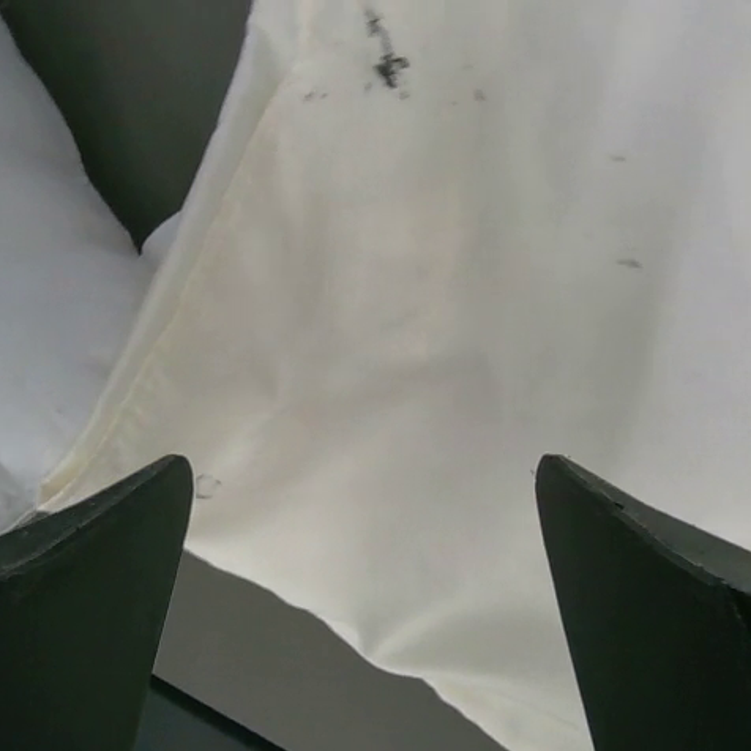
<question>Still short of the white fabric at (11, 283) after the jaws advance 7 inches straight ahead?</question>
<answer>No</answer>
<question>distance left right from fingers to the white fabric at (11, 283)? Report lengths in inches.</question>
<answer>Left: 5.3 inches</answer>
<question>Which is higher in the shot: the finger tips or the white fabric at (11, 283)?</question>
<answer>The white fabric at (11, 283)</answer>
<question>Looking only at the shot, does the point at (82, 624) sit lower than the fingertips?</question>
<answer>Yes</answer>
